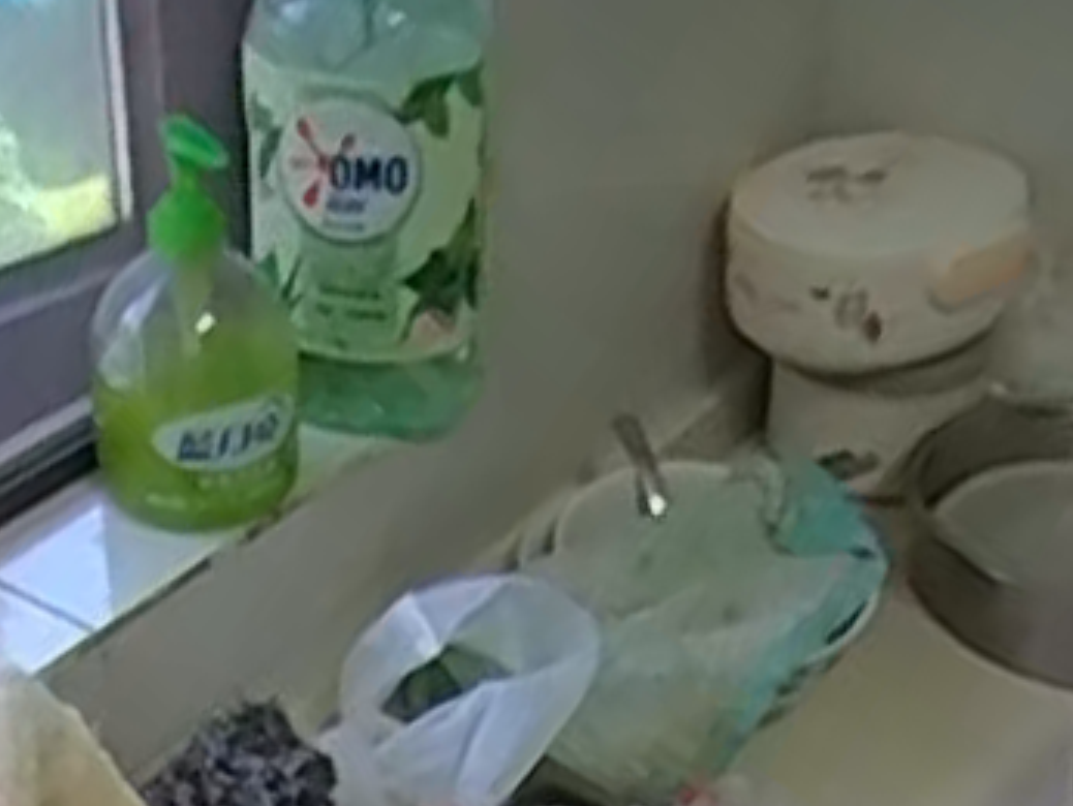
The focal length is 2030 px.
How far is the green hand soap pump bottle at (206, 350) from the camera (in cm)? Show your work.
Opposite edges: (188, 114), (188, 533)
True span ≈ 17.5 cm
Span in the image = 533 - 114 = 419 px
Depth = focal length · true span / span in the image = 2030 · 17.5 / 419 = 84.8 cm
